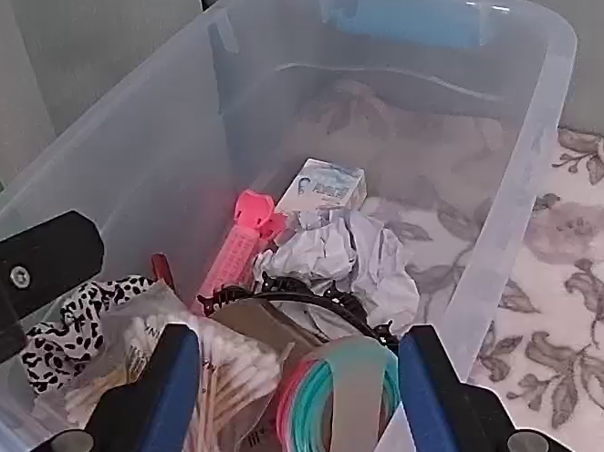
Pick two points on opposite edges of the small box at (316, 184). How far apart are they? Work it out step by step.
Actual size ~ 5.5 cm
Edges: (286, 189), (364, 178)
Size in the image = sqrt((364 - 286)**2 + (189 - 178)**2) = 79 px
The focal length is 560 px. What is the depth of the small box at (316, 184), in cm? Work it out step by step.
Distance = focal length * actual size / size in the image = 560 * 5.5 / 79 = 39.0 cm
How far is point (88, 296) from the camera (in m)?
0.247
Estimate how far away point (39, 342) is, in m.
0.227
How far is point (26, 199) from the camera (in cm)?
23.7
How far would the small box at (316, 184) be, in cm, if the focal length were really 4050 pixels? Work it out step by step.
Distance = focal length * actual size / size in the image = 4050 * 5.5 / 79 = 282.0 cm
